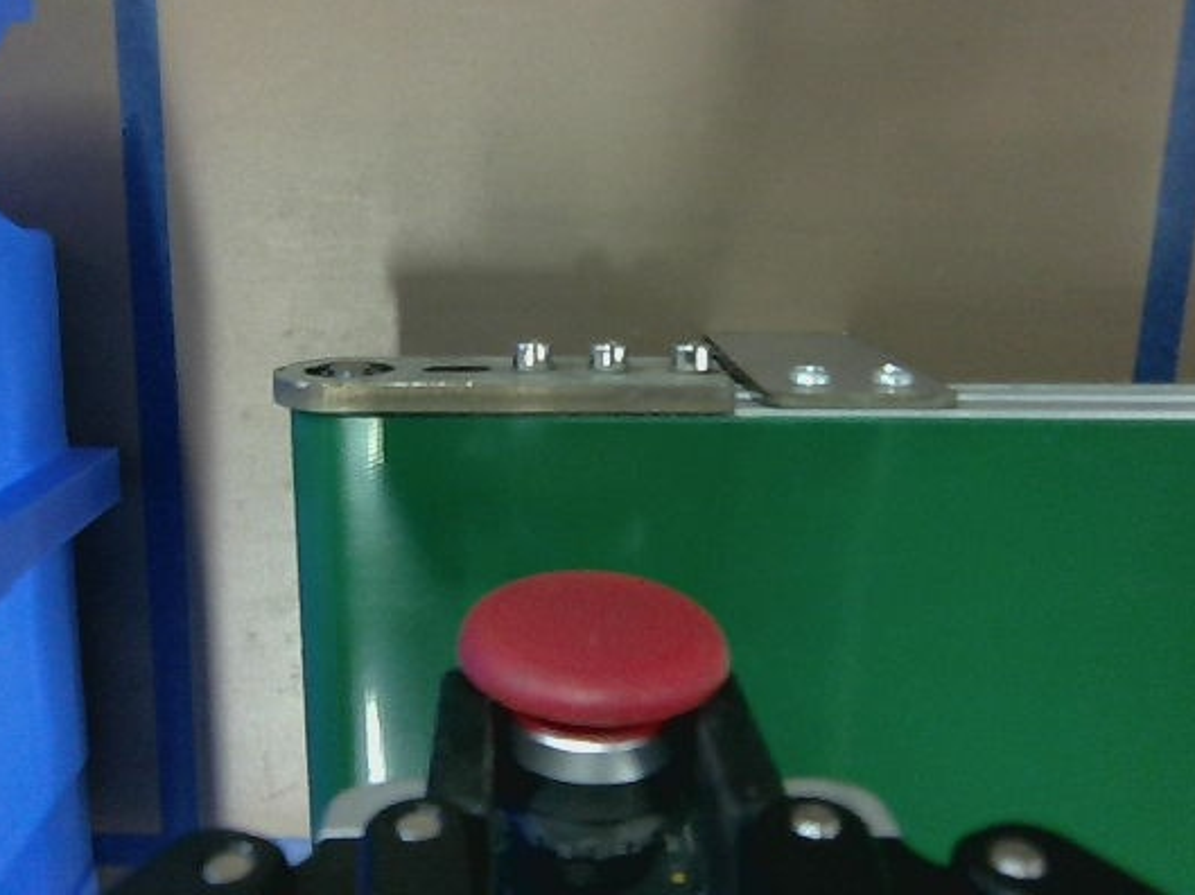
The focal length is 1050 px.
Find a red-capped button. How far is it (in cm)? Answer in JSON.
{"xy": [570, 647], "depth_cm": 14.8}
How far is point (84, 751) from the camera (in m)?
0.268
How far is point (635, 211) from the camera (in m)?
0.244
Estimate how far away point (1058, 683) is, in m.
0.194
